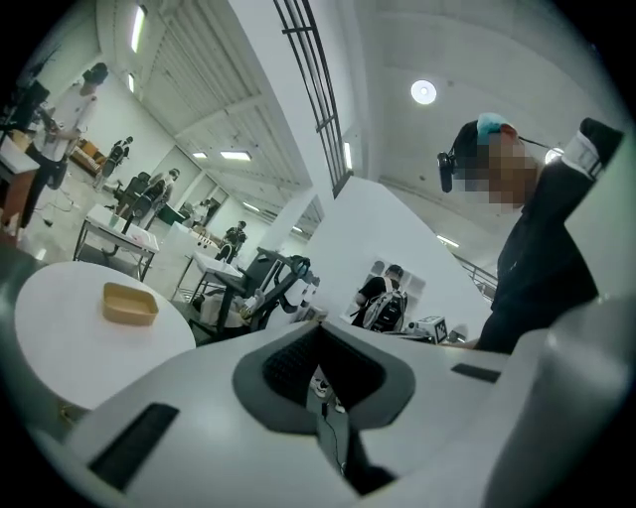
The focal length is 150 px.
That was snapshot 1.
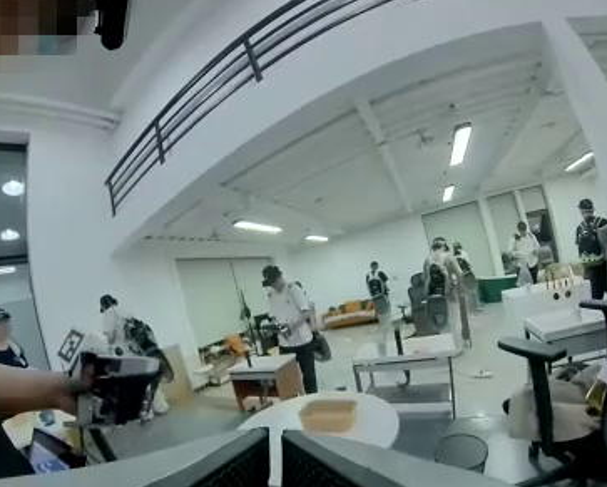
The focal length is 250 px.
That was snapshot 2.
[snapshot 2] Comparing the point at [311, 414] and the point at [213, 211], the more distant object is the point at [213, 211].
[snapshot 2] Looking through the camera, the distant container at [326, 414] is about 59 cm away.
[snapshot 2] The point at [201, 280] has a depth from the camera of 491 cm.
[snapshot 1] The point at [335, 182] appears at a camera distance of 351 cm.
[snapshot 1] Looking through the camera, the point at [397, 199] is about 295 cm away.
